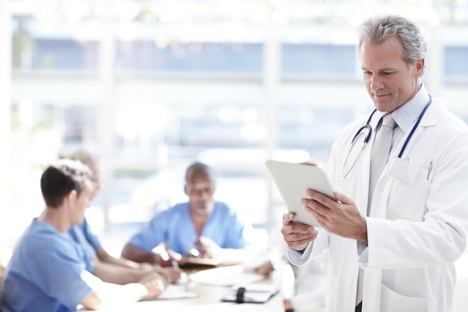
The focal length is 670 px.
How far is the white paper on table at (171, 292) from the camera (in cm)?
326.6
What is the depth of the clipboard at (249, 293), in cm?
326.3
